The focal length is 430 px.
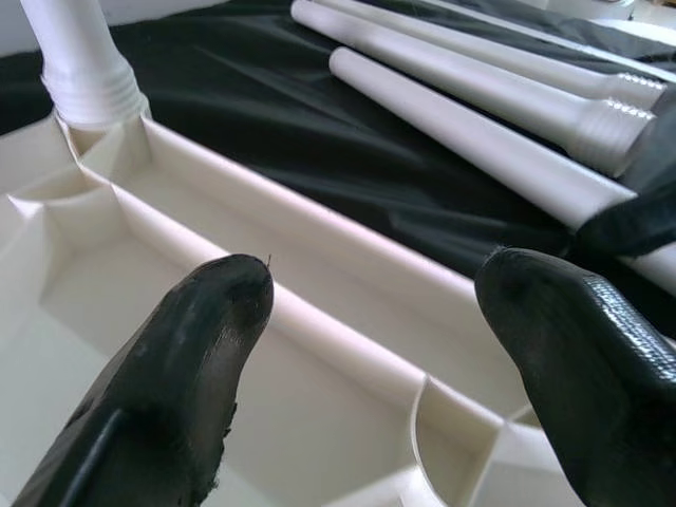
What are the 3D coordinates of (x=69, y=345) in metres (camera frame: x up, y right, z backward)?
(-0.042, -0.123, -0.194)

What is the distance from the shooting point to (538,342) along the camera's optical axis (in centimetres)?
7.8

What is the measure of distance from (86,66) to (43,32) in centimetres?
2.1

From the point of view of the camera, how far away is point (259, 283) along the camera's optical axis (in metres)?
0.092

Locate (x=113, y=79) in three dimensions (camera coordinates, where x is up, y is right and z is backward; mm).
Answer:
(93, -120, -227)

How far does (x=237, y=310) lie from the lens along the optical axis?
0.080 m

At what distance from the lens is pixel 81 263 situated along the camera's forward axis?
0.222 metres

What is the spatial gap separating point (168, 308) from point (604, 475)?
7.4 cm

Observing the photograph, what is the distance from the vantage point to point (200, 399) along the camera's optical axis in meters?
0.065

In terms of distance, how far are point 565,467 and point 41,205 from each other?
0.219 m

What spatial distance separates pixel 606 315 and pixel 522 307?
0.019 m

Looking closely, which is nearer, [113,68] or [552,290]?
[552,290]

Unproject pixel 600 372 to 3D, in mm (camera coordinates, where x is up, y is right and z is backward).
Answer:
(-18, 39, -64)

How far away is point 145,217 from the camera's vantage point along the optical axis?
208 mm

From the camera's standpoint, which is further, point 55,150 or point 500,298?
point 55,150

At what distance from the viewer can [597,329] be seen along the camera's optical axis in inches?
2.50

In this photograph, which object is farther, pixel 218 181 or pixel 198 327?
pixel 218 181

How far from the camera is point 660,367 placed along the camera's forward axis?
5.8cm

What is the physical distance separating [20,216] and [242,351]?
0.166 meters

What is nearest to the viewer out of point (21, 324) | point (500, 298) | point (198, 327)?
point (198, 327)

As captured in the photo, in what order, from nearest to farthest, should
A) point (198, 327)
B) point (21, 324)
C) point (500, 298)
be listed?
point (198, 327) → point (500, 298) → point (21, 324)

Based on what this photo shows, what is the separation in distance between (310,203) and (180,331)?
16.8 cm

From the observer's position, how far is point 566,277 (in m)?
0.074
